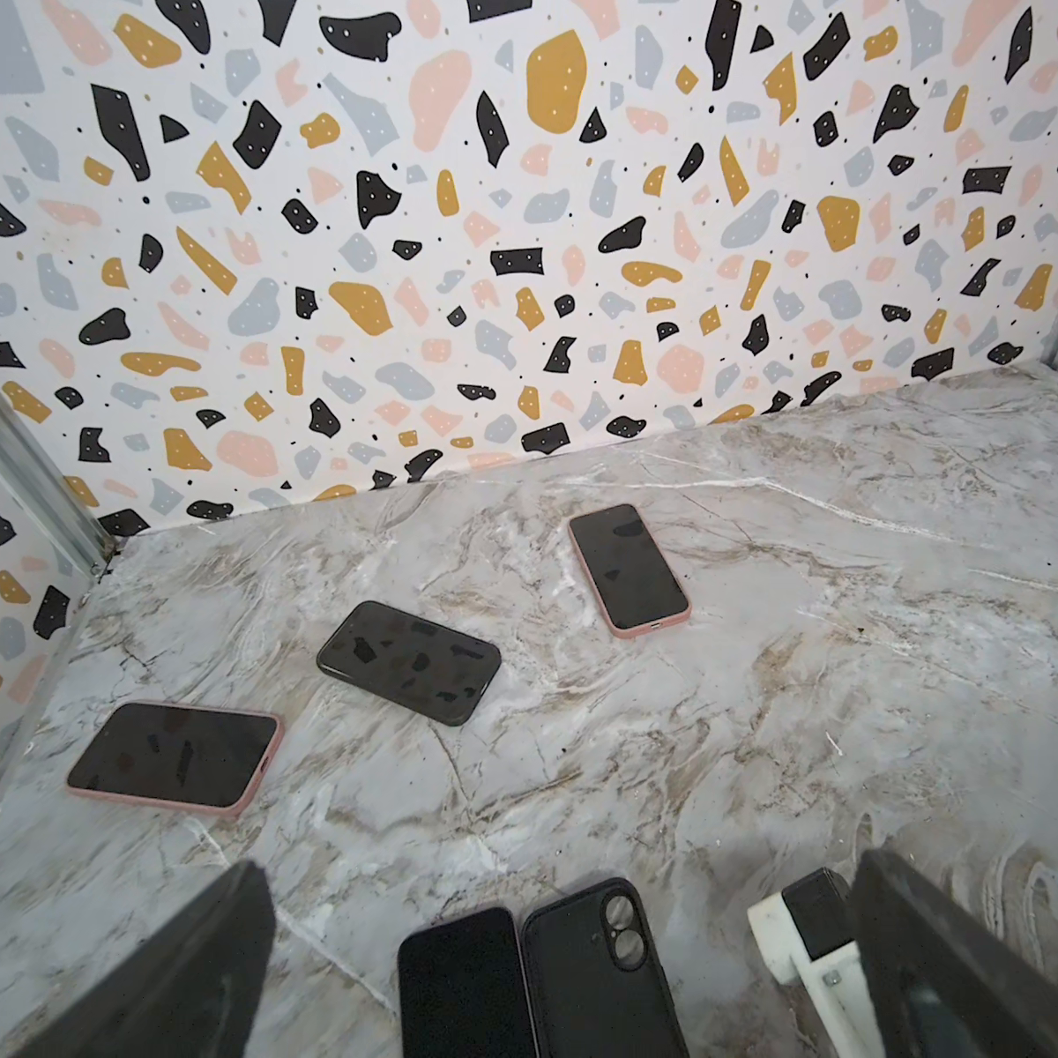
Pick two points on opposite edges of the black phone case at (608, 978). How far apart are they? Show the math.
True size ≈ 7.6 cm
Opposite edges: (530, 1001), (661, 964)
Size in the image = sqrt((661 - 530)^2 + (1001 - 964)^2) = 136 px
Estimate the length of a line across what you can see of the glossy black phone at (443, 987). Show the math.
True size ≈ 7.0 cm
Opposite edges: (400, 991), (523, 982)
Size in the image = sqrt((523 - 400)^2 + (991 - 982)^2) = 123 px
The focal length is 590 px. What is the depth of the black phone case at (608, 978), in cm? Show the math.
Depth = focal length * true size / size in the image = 590 * 7.6 / 136 = 33.0 cm
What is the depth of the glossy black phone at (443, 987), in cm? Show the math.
Depth = focal length * true size / size in the image = 590 * 7.0 / 123 = 33.6 cm
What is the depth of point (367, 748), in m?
0.453
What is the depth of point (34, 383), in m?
0.573
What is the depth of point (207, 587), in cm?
59.5
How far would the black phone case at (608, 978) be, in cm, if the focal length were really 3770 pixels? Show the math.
Depth = focal length * true size / size in the image = 3770 * 7.6 / 136 = 210.7 cm
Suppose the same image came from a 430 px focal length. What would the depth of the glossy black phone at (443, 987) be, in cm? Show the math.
Depth = focal length * true size / size in the image = 430 * 7.0 / 123 = 24.5 cm
